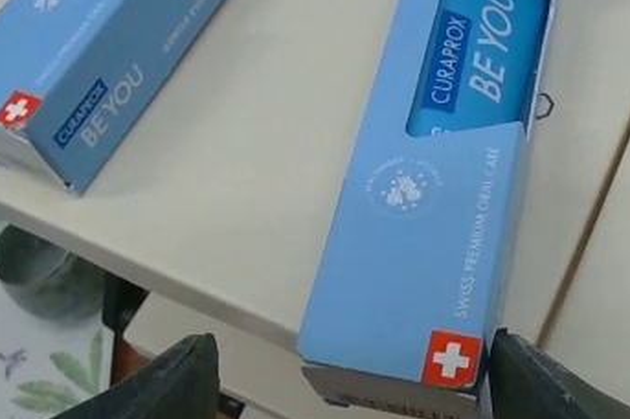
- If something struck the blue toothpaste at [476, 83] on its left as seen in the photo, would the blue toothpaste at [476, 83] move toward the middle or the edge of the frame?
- The edge.
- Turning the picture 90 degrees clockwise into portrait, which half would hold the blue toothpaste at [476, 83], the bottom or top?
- Bottom.
